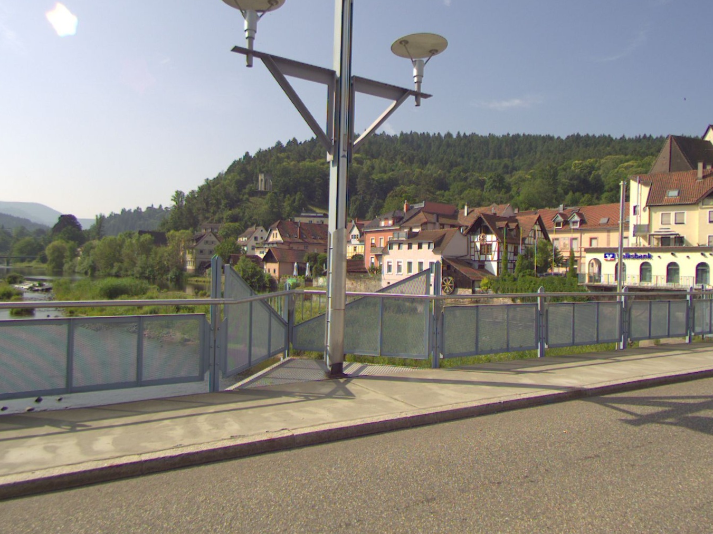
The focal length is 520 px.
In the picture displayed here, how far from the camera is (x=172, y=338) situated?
5.52 m

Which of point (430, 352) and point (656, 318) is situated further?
point (656, 318)

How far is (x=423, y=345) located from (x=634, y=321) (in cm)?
512

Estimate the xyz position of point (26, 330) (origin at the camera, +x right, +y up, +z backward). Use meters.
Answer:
(-3.13, -0.57, -4.76)

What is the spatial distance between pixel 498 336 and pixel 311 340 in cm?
293

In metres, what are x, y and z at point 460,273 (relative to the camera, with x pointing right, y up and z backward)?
(14.50, -0.91, -73.56)

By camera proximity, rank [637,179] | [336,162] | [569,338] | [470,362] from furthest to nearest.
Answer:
[637,179] > [470,362] > [569,338] > [336,162]

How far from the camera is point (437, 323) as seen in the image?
754 centimetres

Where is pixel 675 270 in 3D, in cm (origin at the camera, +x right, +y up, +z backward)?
(3130, -31, -5306)

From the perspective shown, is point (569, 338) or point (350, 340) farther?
point (569, 338)

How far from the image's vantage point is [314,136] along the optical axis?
6.56 meters

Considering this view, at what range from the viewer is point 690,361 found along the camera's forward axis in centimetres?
812

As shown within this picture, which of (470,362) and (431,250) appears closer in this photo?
(470,362)

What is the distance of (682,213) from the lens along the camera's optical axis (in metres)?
64.4

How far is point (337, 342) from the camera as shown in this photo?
6.96m

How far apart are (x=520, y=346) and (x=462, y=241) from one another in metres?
72.5

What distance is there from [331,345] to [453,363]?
22.3 meters

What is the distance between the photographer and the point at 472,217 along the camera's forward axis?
79379 millimetres

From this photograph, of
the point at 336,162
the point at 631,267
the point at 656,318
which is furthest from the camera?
the point at 631,267

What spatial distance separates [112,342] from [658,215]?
72.6 metres

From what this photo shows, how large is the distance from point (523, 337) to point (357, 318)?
2872 mm

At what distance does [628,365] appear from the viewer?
768cm

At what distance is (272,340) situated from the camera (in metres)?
7.40
